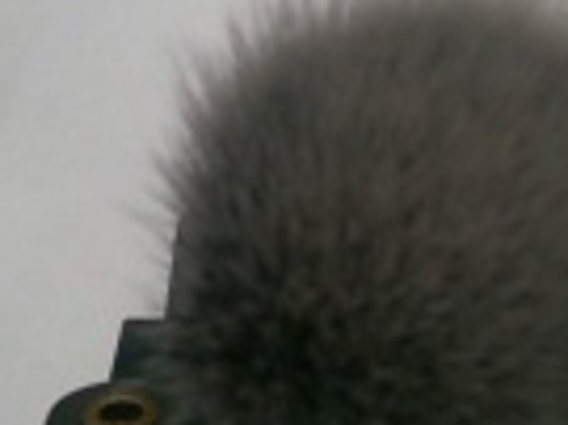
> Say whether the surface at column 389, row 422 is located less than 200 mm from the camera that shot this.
Yes.
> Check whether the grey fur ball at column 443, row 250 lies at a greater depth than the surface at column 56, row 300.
No.
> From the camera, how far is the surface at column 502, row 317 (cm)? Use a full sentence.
Measured from the camera, the surface at column 502, row 317 is 6.5 cm away.
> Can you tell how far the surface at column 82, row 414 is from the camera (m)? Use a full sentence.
From the viewpoint of this photo, the surface at column 82, row 414 is 0.079 m away.
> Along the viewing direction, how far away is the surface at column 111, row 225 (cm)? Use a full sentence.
Looking through the camera, the surface at column 111, row 225 is about 31.2 cm away.
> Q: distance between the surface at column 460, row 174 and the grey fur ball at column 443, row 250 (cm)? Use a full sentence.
Between the surface at column 460, row 174 and the grey fur ball at column 443, row 250, the distance is 0.6 cm.
